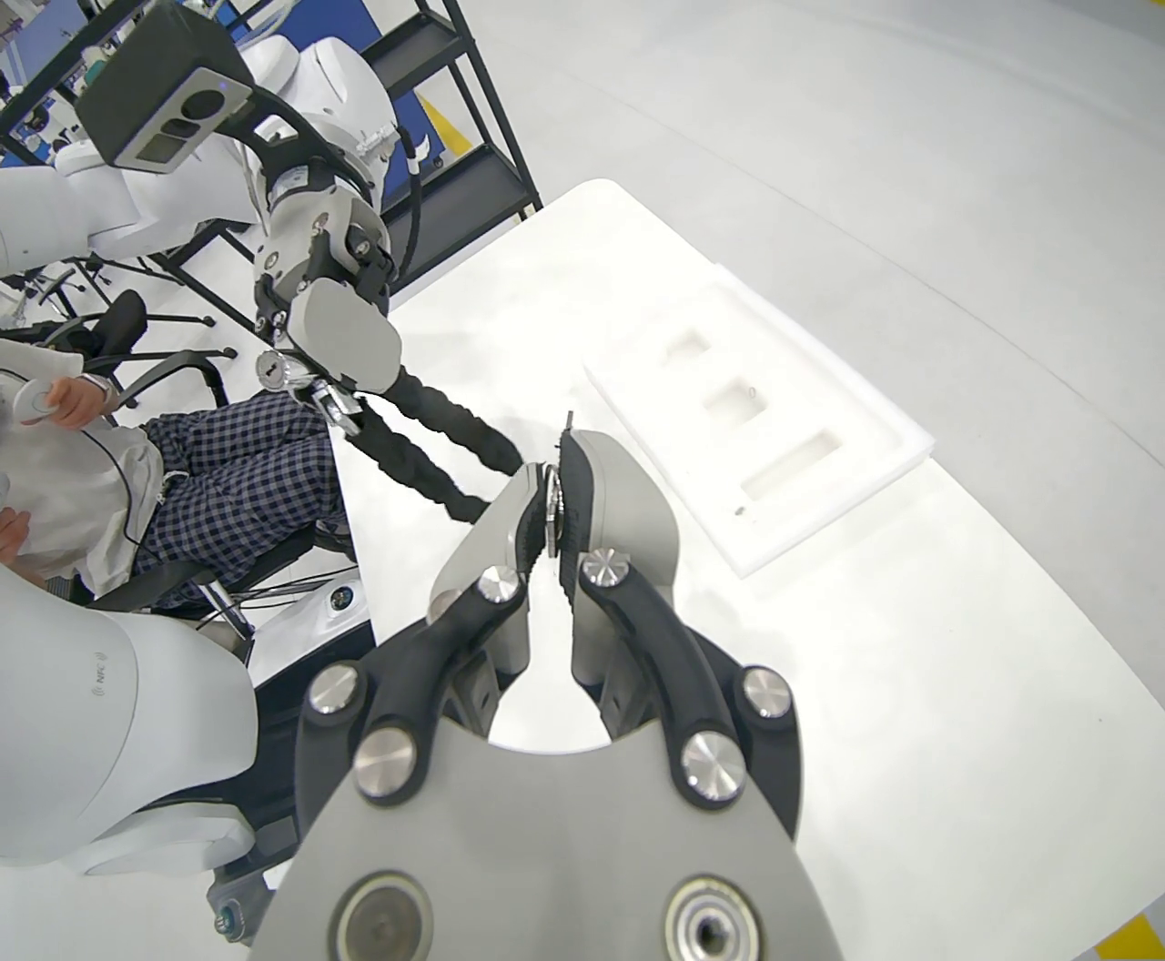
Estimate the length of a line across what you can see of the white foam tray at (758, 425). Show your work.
True span ≈ 20.7 cm
Opposite edges: (664, 474), (828, 350)
Apparent span = sqrt((828 - 664)^2 + (474 - 350)^2) = 206 px
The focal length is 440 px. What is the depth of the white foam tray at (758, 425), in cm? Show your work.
Depth = focal length * true span / apparent span = 440 * 20.7 / 206 = 44.2 cm
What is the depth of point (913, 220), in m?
1.178
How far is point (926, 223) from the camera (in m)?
1.160
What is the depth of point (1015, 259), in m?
1.032
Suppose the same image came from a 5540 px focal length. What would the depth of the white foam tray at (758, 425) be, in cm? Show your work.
Depth = focal length * true span / apparent span = 5540 * 20.7 / 206 = 556.7 cm
